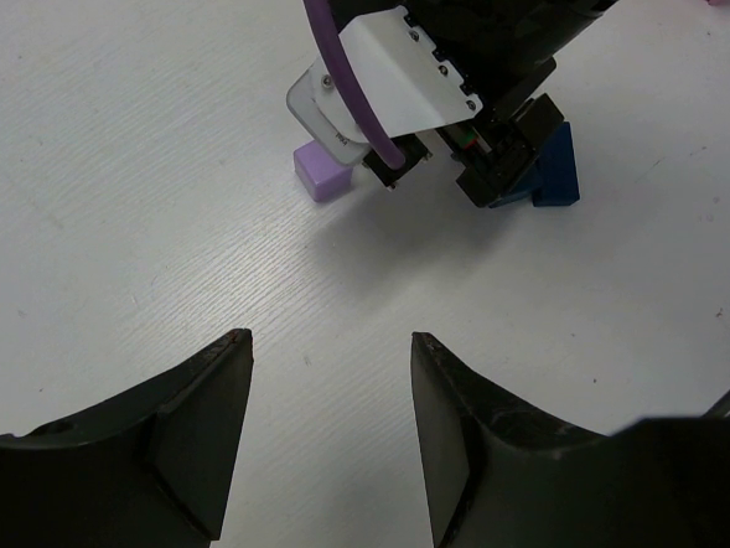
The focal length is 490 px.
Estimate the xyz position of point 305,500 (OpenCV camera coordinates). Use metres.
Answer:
(-0.039, 0.146, 0.308)

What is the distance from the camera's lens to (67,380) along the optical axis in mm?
305

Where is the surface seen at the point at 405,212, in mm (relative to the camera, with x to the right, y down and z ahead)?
(29, -44, 351)

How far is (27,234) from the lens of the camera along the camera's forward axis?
319 millimetres

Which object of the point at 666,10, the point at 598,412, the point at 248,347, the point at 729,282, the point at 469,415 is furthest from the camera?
the point at 666,10

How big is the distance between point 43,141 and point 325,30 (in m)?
0.276

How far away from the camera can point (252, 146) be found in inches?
13.66

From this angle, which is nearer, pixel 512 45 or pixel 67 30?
pixel 512 45

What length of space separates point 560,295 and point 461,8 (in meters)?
0.217

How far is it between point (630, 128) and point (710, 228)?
97 millimetres

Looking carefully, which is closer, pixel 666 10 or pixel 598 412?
pixel 598 412

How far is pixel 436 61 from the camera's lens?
21.6 centimetres

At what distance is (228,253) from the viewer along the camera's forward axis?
0.332 m

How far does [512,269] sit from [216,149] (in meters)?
0.228

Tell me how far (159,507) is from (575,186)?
1.135ft

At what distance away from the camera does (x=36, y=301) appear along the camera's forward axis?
1.022 feet

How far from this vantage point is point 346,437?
1.045ft

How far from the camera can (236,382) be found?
0.128m

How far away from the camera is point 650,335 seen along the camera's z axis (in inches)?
13.95

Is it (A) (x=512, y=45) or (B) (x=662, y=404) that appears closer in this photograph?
(A) (x=512, y=45)

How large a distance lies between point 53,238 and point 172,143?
10.4cm

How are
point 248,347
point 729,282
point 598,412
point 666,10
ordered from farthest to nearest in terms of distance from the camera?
point 666,10 → point 729,282 → point 598,412 → point 248,347

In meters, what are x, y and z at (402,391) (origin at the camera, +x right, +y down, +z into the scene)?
(0.025, 0.079, 0.328)
